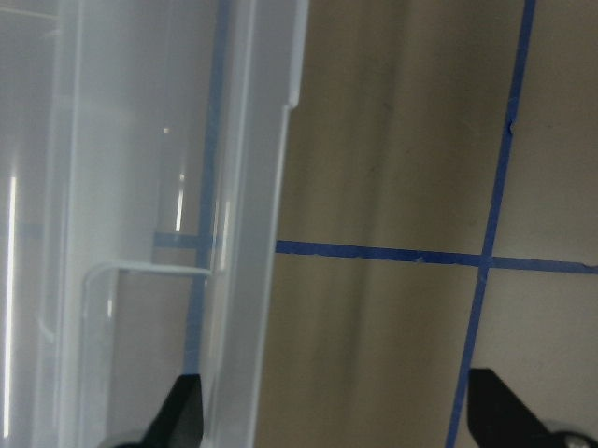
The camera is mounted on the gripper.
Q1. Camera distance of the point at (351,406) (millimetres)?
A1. Roughly 366 mm from the viewpoint.

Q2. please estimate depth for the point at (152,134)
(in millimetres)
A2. Roughly 296 mm from the viewpoint.

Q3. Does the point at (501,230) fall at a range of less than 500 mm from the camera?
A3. yes

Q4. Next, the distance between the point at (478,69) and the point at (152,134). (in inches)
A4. About 9.9 in apart.

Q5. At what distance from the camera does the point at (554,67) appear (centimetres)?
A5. It's roughly 35.5 cm from the lens.

